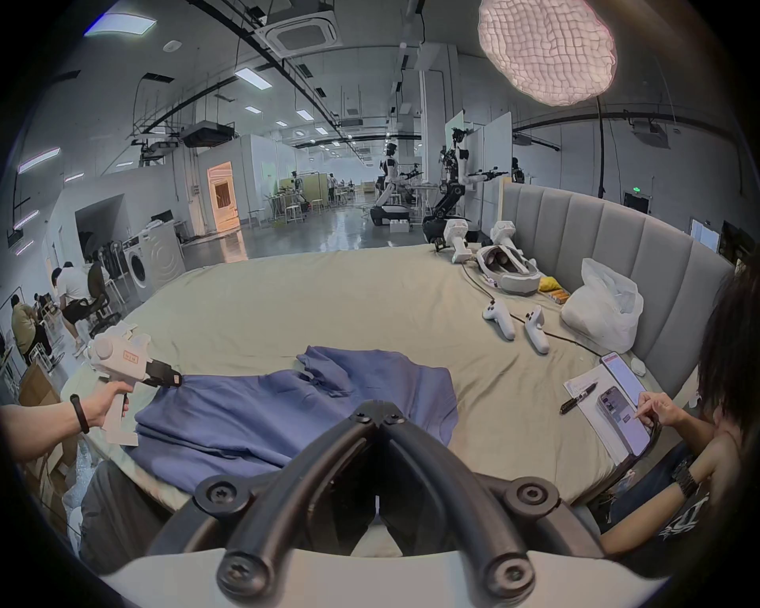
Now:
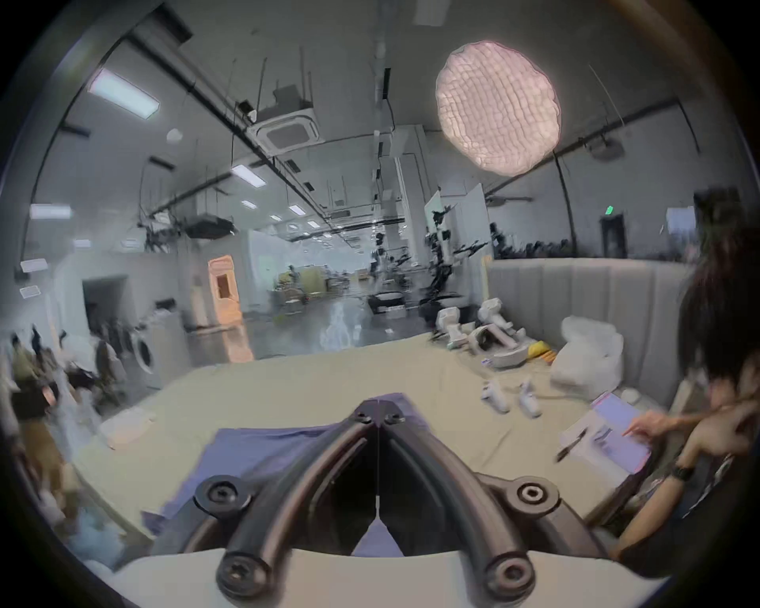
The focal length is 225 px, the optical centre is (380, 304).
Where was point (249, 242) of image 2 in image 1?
[251, 147]
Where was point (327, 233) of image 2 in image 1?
[335, 141]
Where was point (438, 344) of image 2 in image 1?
[441, 257]
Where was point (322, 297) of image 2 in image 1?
[324, 205]
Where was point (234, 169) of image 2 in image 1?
[238, 72]
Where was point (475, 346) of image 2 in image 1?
[481, 264]
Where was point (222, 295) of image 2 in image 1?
[221, 203]
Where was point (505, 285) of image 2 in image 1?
[523, 210]
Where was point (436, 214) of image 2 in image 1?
[456, 131]
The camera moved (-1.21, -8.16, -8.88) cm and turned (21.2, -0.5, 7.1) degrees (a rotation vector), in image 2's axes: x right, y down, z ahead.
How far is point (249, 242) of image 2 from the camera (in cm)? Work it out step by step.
In image 1: (251, 147)
Lens distortion: too large to triangulate
Depth by eye ≈ 637.5 cm
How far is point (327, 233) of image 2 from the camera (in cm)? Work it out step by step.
In image 1: (335, 141)
Lens distortion: too large to triangulate
Depth by eye ≈ 747.7 cm
